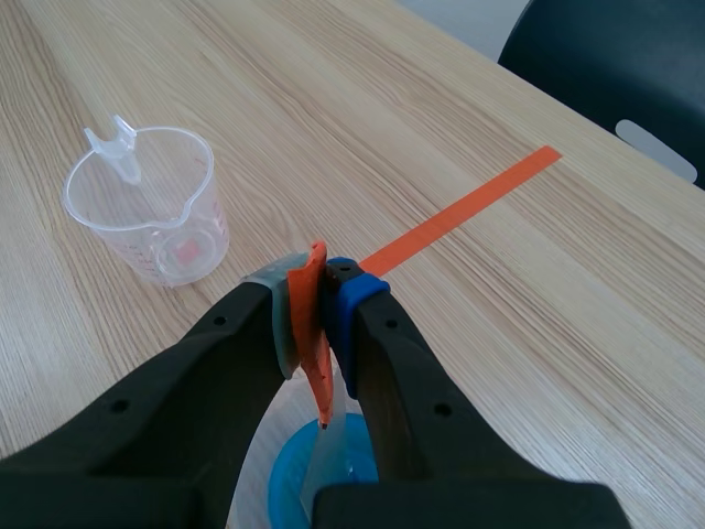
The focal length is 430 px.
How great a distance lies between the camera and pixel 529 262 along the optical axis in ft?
1.084

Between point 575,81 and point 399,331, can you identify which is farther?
point 575,81

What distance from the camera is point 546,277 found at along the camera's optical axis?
324 millimetres

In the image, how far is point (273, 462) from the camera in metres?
0.258

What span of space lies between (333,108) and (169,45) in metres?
0.231

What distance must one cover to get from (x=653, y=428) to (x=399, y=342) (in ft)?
0.877

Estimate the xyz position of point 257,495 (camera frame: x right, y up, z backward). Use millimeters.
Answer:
(-59, -135, -248)

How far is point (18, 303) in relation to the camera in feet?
1.041

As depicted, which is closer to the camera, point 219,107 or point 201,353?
point 201,353

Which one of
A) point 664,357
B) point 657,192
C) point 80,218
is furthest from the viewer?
point 657,192

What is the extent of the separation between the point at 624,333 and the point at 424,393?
289mm

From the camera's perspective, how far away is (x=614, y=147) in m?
0.397

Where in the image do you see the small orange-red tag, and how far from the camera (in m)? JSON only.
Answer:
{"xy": [312, 320], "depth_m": 0.121}

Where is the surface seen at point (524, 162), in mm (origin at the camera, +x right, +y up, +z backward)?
(149, 90, -387)

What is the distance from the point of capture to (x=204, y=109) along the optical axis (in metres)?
0.436

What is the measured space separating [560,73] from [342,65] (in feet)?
0.871

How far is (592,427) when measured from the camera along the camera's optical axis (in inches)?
10.44

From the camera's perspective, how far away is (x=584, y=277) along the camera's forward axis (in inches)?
12.72
